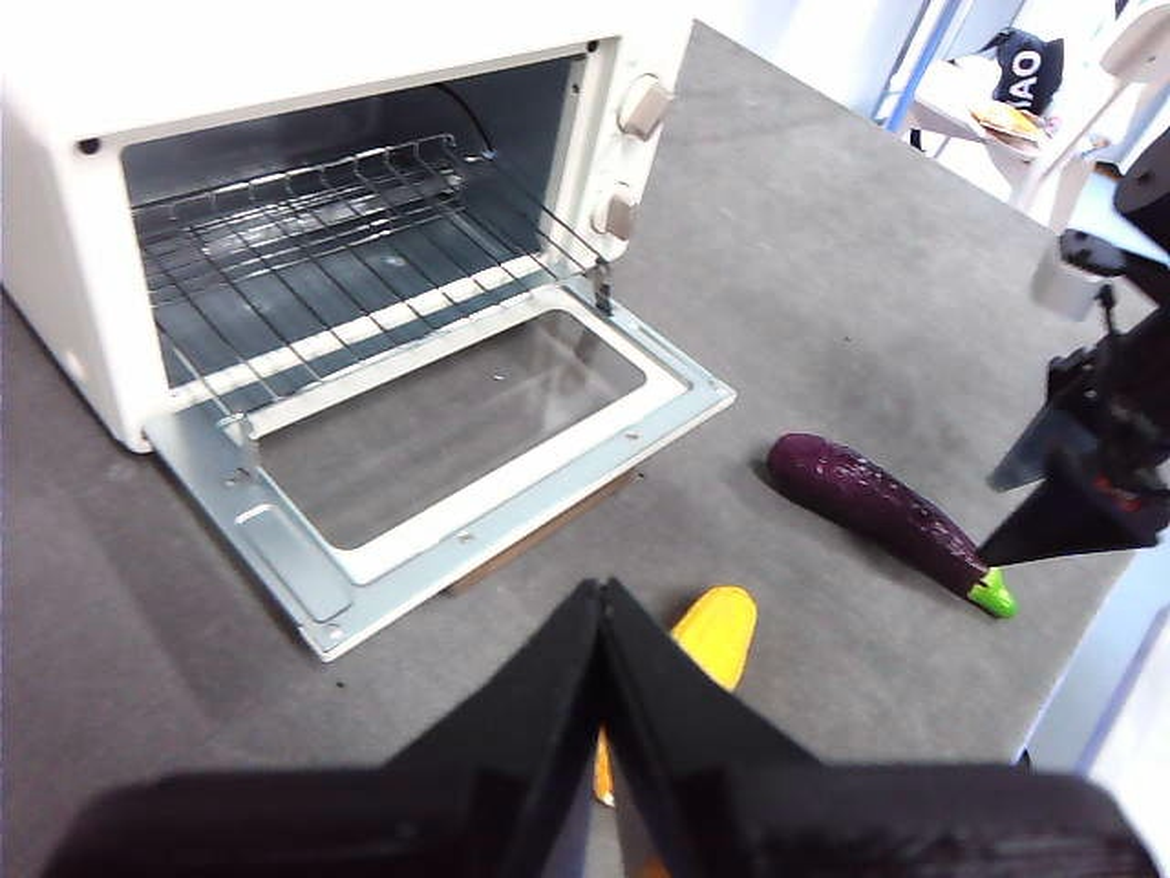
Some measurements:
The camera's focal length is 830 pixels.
Input: Am I right that the eggplant is wider than 0.05 metres?
Output: No
Input: For the eggplant and the vegetable seen at (713, 631), whose distance to the camera is larger?
Output: The eggplant is the farther one.
Input: What is the real-world size of the eggplant at its longest?
Output: around 0.154 metres
Input: I'm wondering how far the vegetable seen at (713, 631) is from the eggplant seen at (818, 474).
Output: approx 0.149 metres
